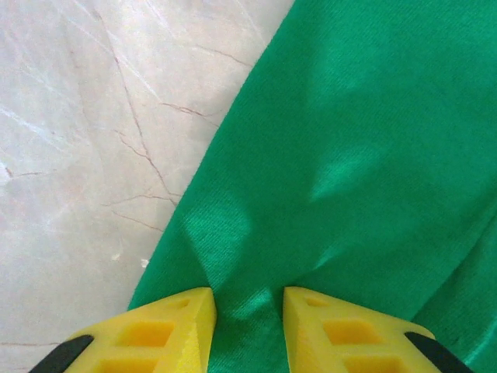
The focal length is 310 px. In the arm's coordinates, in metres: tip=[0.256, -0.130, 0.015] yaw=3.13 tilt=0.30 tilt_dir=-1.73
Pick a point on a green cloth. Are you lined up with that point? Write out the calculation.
Green cloth: at (344, 184)
Going straight down, the gripper lands at: (246, 302)
Offset right in the image ≈ 0.028 m
Offset up in the image ≈ 0.037 m
Image right, in the arm's axes = (cos(yaw), sin(yaw)) = (cos(3.13), sin(3.13)) = (-1.000, 0.012)
Image up, in the arm's axes = (-sin(yaw), cos(yaw)) = (-0.012, -1.000)
Move = offset right × image right + offset up × image up = 0.028 × (-1.000, 0.012) + 0.037 × (-0.012, -1.000) = (-0.028, -0.037) m
New position = tip + move = (0.256, -0.130) + (-0.028, -0.037) = (0.228, -0.167) m
Length of the move = √((-0.028)² + (-0.037)²) = 0.046 m
Lined up (within 0.02 m)? 0.046 ≥ 0.02, so no
